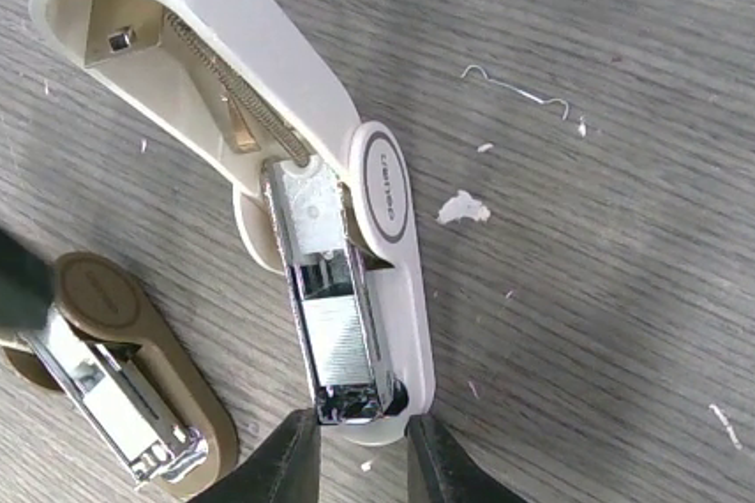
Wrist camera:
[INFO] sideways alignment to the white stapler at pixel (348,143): Left: 0.2 cm
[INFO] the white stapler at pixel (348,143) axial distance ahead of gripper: 2.3 cm
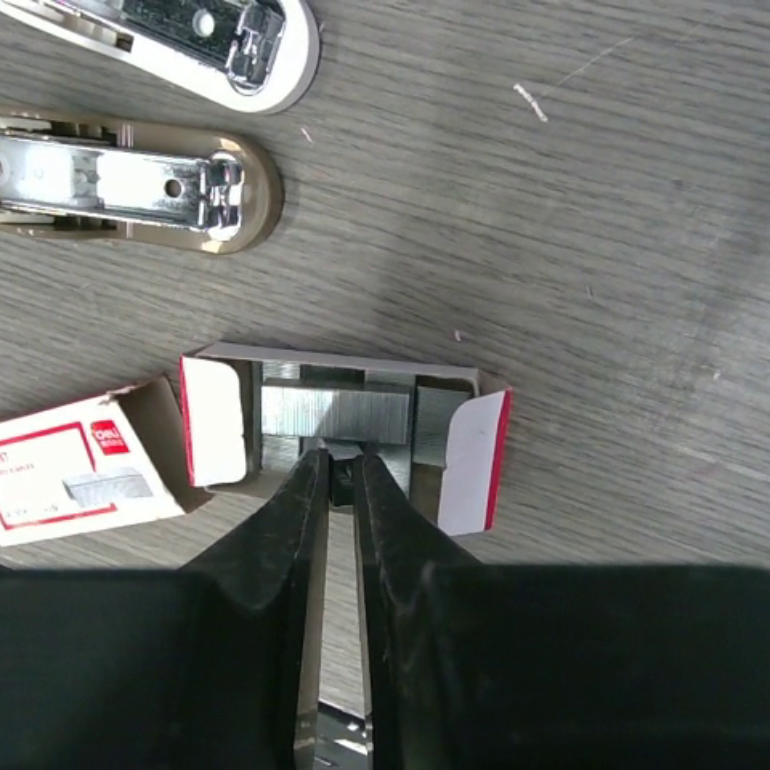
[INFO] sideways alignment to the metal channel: Left: 6.0 cm
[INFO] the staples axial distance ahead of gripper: 1.0 cm
